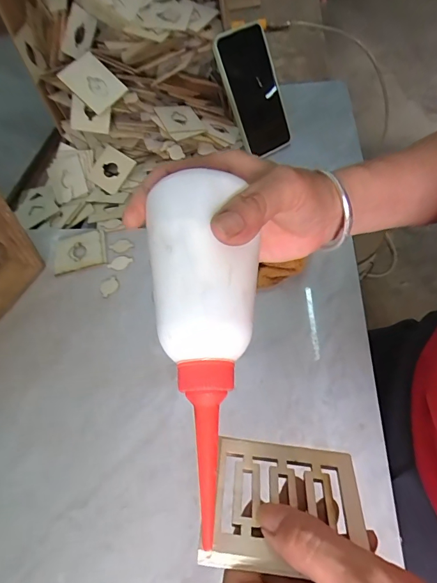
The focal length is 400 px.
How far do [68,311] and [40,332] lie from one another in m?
0.038

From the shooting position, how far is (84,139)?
64.9cm

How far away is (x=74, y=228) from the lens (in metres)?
0.563

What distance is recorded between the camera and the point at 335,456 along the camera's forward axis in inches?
8.85

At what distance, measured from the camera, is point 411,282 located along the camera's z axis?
1.262 m

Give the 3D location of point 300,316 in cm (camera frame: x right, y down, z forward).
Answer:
(8.7, 2.7, 41.8)

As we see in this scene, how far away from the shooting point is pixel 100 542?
0.308 m

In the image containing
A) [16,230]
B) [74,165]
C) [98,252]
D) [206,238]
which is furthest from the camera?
[74,165]

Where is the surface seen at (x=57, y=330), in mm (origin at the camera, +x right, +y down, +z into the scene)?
(-180, 43, 441)

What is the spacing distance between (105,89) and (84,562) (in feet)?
1.944

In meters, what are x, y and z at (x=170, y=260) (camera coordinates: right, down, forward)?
(-0.024, -0.016, 0.201)

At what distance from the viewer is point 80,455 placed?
1.162 feet

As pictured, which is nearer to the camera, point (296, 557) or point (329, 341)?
point (296, 557)

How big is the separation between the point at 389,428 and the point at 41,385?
0.331 metres

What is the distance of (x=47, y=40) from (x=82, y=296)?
44.4 centimetres

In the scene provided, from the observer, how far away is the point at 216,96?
650mm

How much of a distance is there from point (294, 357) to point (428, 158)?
0.208 meters

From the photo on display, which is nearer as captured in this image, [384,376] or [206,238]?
[206,238]

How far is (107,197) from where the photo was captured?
0.605m

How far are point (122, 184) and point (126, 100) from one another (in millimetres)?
130

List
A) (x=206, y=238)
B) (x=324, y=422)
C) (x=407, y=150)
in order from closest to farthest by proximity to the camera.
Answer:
(x=206, y=238), (x=407, y=150), (x=324, y=422)

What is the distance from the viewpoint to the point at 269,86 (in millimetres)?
655

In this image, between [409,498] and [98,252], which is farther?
[98,252]
